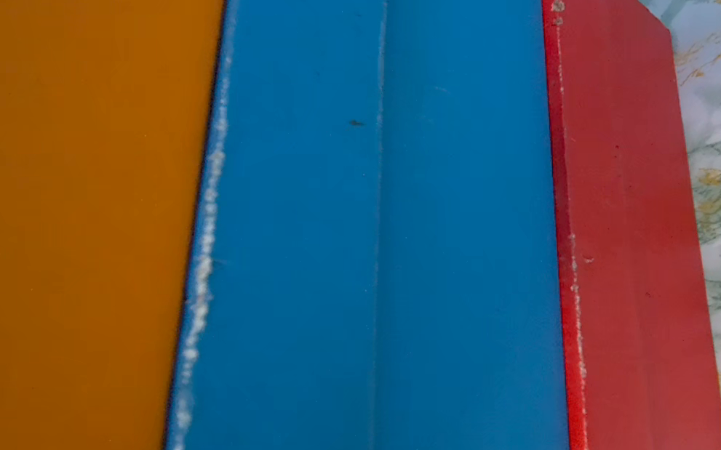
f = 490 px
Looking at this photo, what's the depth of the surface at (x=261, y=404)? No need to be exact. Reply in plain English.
Looking through the camera, the surface at (x=261, y=404) is about 11 cm away.
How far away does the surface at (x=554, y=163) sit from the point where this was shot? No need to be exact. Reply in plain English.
The distance from the camera to the surface at (x=554, y=163) is 17 cm.
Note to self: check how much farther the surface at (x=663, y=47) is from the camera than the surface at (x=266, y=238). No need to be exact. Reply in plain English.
Taking the surface at (x=266, y=238) as the reference, the surface at (x=663, y=47) is farther away by 13 cm.
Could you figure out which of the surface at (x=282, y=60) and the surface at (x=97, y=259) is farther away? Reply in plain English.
Measured from the camera, the farther of the surface at (x=282, y=60) and the surface at (x=97, y=259) is the surface at (x=282, y=60).
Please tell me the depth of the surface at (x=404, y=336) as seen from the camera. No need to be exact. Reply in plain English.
The surface at (x=404, y=336) lies at roughly 13 cm from the camera.
